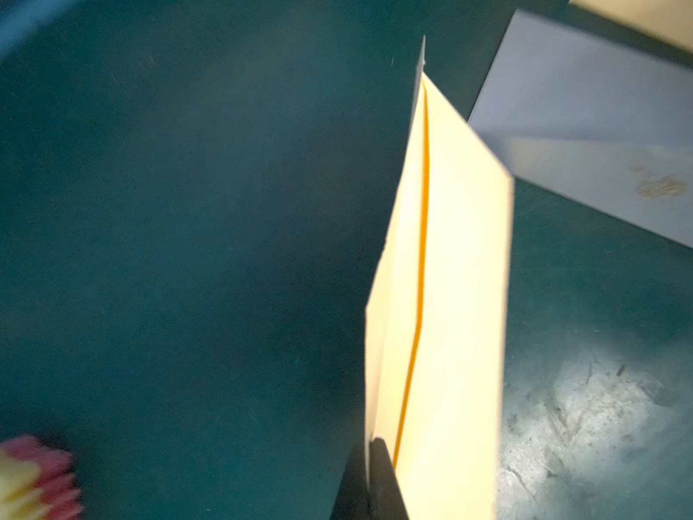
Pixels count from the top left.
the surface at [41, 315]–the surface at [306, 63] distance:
28.2 cm
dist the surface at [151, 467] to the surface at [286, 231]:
18.6 cm
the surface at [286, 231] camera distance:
22.7 cm
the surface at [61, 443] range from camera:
22.6 cm
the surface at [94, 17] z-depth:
28.7 cm
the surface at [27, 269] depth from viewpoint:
25.5 cm
